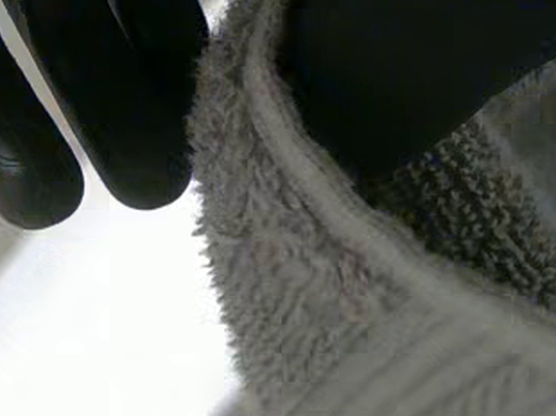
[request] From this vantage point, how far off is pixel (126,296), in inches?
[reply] 21.2 in or so.
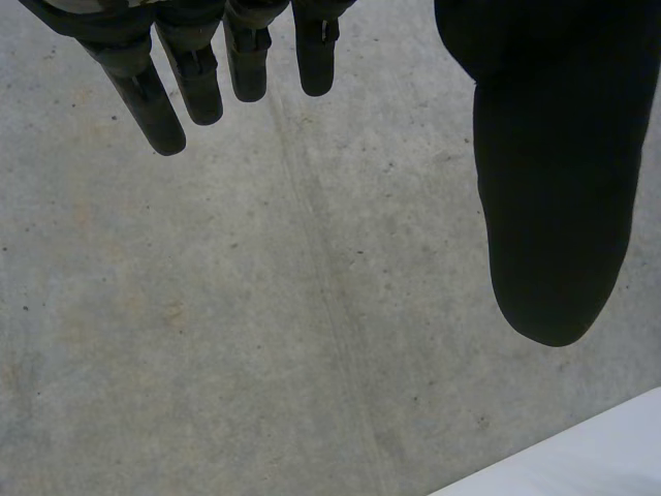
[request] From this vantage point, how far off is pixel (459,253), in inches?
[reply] 30.6 in or so.
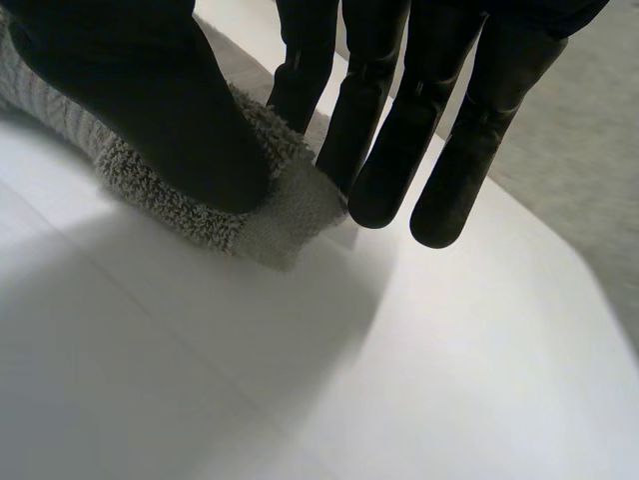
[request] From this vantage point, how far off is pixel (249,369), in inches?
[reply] 7.3 in or so.
